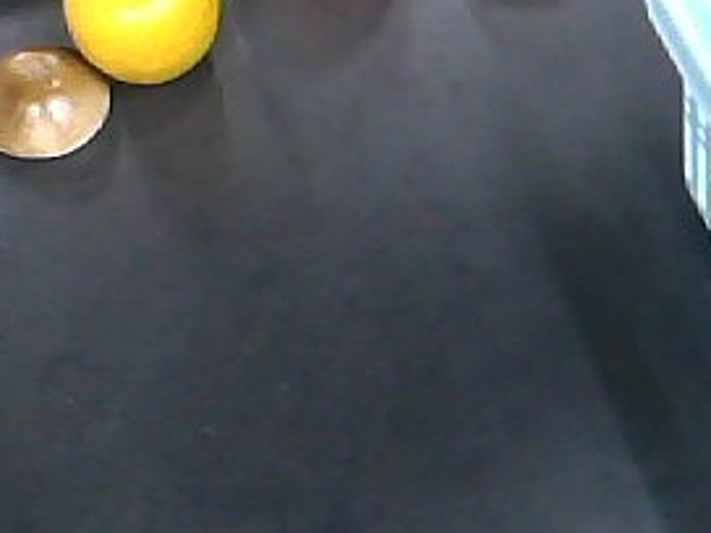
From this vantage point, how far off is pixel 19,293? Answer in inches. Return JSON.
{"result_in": 24.9}
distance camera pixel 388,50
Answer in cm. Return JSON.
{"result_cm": 68.8}
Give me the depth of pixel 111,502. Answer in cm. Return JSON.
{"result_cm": 57.0}
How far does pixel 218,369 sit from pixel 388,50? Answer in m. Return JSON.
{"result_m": 0.202}
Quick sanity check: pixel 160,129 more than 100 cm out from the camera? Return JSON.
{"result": false}
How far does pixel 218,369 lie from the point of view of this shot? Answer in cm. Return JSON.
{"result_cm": 59.8}
